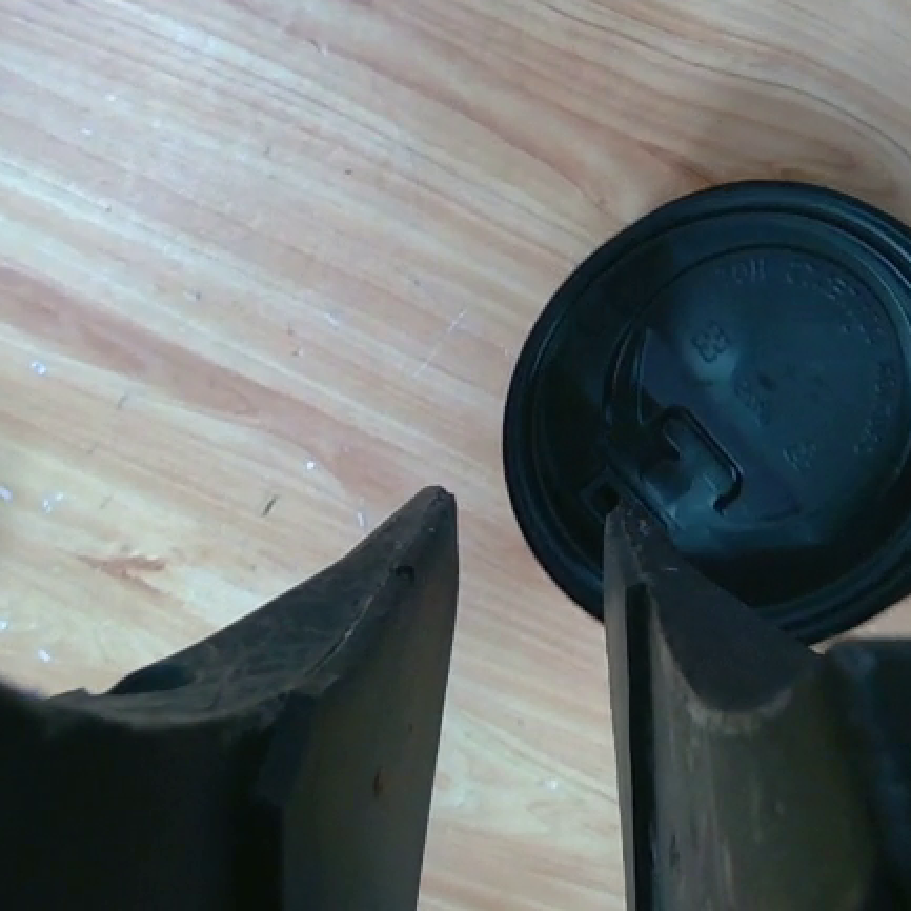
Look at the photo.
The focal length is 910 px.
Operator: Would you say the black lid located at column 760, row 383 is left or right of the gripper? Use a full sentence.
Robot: The black lid located at column 760, row 383 is positioned to the gripper's right.
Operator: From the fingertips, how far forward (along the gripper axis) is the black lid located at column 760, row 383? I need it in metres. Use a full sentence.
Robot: Looking down the gripper's axis, the fingertips are behind the black lid located at column 760, row 383 by 0.034 metres.
